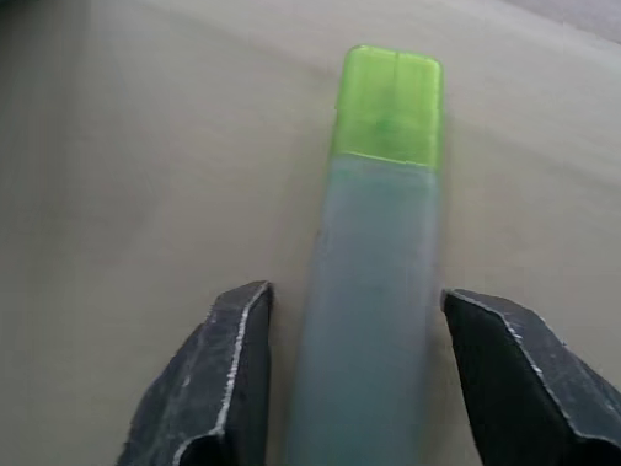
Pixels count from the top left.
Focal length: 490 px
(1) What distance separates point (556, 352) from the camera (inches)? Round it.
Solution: 3
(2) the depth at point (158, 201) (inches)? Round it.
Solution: 4
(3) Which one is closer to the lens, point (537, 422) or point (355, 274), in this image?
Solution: point (537, 422)
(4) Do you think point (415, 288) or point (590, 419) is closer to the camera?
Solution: point (590, 419)
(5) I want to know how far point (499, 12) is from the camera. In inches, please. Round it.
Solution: 6
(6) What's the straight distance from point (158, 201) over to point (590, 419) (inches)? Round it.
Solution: 4
